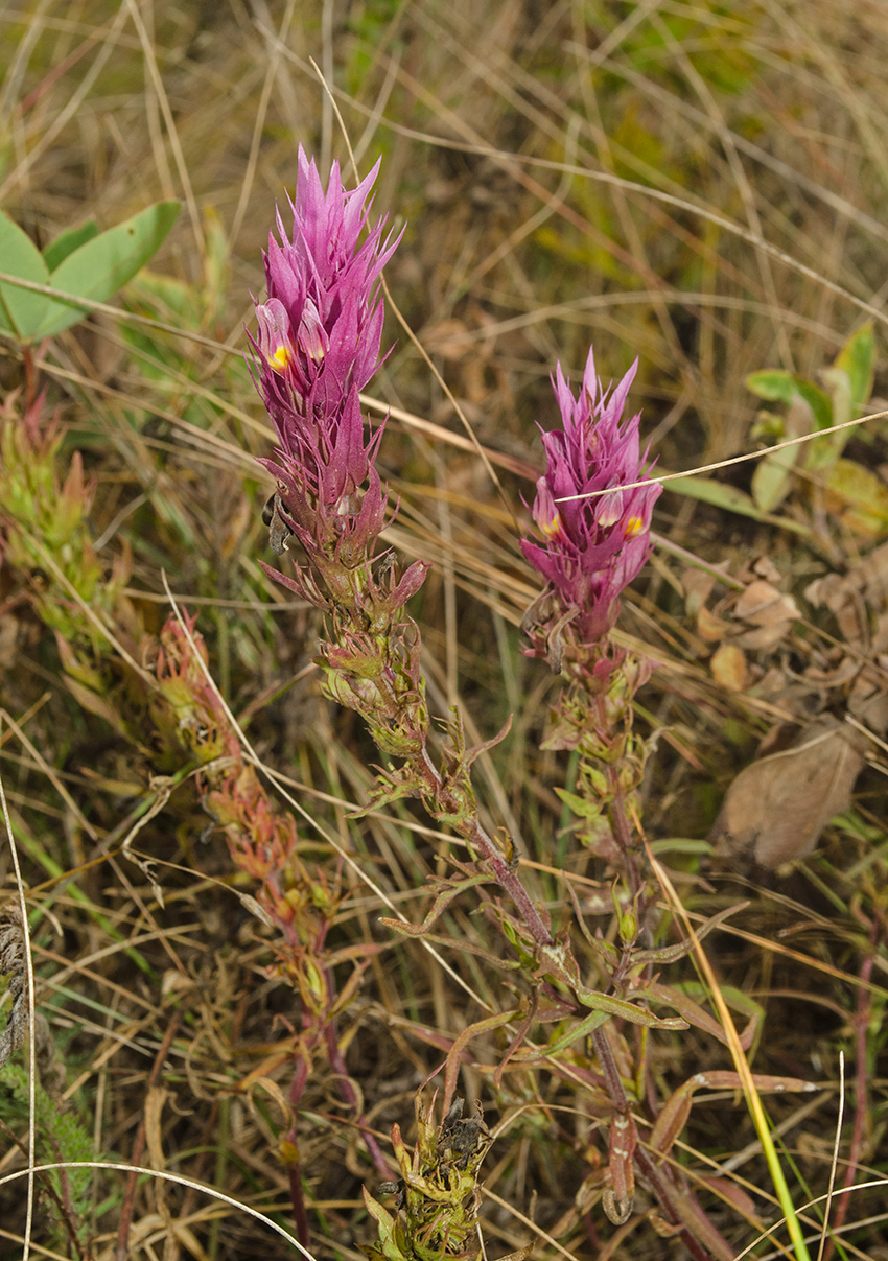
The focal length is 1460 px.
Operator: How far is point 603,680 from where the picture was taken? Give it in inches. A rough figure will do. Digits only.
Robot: 11
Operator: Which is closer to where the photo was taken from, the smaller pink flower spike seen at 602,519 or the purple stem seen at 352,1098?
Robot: smaller pink flower spike
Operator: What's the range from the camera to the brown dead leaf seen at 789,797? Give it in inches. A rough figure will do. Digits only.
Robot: 13
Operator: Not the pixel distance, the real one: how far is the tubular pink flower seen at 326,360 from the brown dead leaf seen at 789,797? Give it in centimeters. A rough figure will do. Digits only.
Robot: 17
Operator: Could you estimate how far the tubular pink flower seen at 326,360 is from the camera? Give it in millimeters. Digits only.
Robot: 229
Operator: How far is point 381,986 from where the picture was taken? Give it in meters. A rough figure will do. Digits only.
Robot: 0.35
